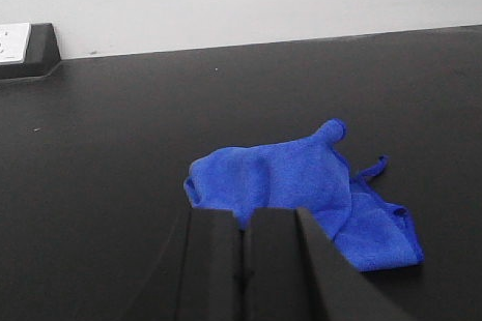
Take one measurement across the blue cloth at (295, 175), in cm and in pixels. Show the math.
Real span ≈ 15.9 cm
Opposite edges: (221, 149), (411, 217)
Apparent span = √((411 - 221)² + (217 - 149)²) = 202 px
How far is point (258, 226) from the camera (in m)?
0.11
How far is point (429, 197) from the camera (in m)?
0.44
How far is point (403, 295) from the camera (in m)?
0.34
